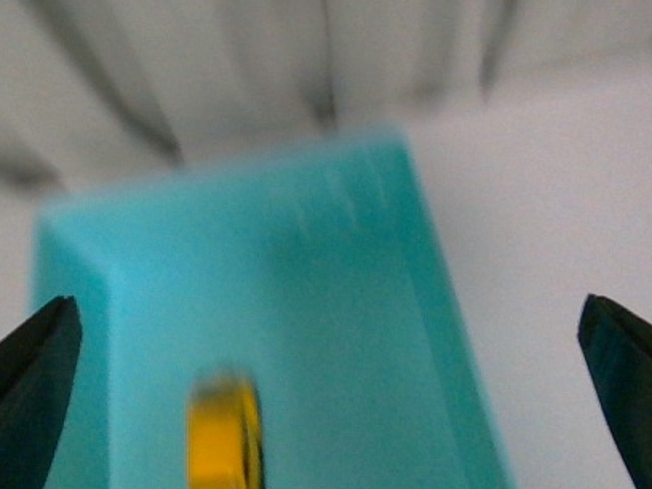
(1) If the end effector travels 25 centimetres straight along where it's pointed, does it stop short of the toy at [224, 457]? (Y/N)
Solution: N.
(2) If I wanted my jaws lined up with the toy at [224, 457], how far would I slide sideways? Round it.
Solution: Left by 3 centimetres.
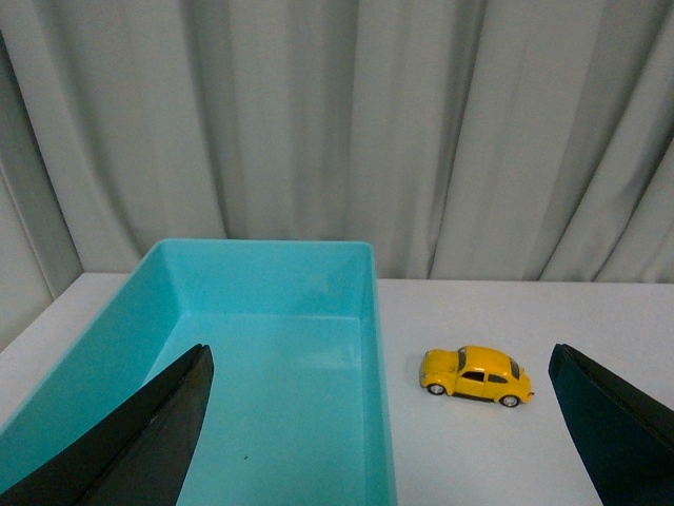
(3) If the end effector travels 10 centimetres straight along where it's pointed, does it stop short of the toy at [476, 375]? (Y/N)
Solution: Y.
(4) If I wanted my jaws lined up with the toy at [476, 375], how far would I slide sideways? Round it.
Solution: Right by 12 centimetres.
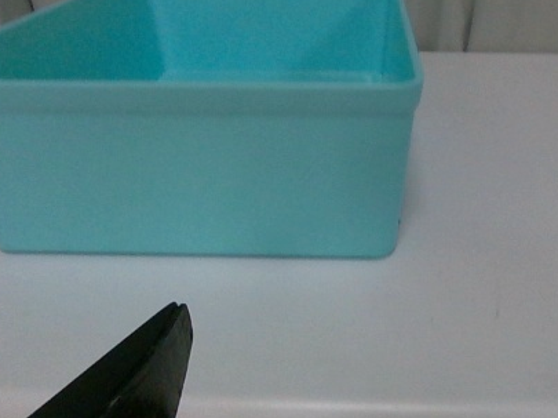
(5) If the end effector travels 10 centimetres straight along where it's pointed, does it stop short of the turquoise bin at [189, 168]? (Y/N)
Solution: Y.
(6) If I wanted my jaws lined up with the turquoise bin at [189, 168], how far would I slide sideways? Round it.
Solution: Left by 9 centimetres.
